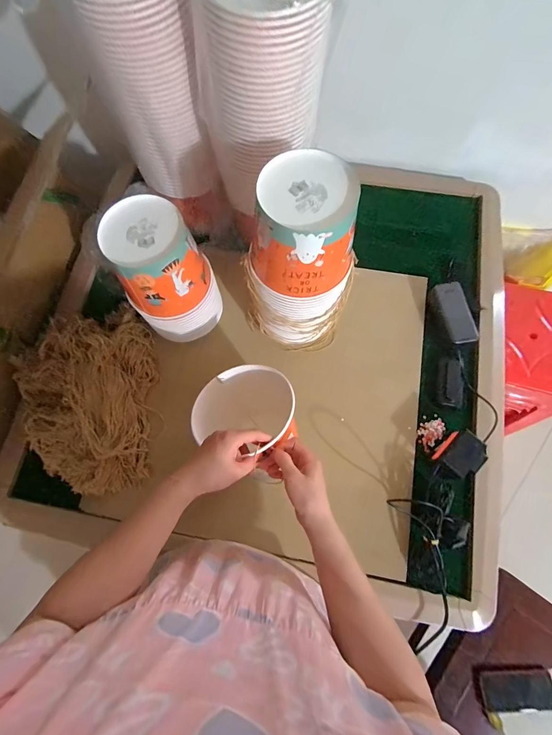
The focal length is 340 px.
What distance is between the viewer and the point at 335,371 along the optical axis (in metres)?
0.697

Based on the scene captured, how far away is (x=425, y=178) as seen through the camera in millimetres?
845

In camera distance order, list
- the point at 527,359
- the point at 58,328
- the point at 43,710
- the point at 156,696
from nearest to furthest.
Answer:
the point at 43,710 < the point at 156,696 < the point at 58,328 < the point at 527,359

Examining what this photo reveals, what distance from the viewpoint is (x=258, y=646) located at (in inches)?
11.81

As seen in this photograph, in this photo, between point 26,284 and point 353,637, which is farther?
point 26,284

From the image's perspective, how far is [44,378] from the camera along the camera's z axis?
65.5 centimetres

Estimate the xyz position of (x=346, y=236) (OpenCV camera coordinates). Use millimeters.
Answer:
(91, -170, 452)

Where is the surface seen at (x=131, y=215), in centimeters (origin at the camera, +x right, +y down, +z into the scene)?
(-22.2, -23.2, 52.3)

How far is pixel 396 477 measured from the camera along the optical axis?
2.055ft

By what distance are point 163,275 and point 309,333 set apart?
0.961ft

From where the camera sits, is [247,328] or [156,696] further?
[247,328]

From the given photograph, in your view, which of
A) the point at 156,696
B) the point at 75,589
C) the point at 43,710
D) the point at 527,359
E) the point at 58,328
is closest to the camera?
the point at 43,710

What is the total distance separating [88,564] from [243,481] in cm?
29.6

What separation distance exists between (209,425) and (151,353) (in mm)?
245

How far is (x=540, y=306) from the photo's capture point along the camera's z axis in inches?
36.96

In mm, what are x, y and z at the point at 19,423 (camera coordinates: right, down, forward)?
(-518, 115, 673)

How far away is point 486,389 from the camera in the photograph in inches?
26.89

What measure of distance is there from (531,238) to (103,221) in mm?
1214

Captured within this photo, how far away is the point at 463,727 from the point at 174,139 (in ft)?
4.480

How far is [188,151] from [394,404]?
0.586 m

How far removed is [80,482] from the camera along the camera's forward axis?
604mm

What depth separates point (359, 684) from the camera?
28.9 centimetres

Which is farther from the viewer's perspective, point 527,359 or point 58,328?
point 527,359
